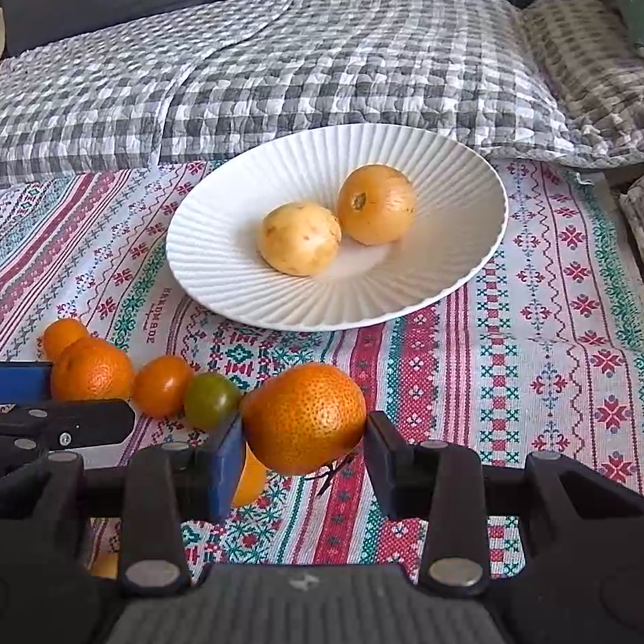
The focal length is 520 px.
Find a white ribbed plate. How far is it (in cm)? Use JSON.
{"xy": [370, 285], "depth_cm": 28.8}
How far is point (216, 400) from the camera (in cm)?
24.9
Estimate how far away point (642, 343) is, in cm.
23.9
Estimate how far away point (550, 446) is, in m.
0.21
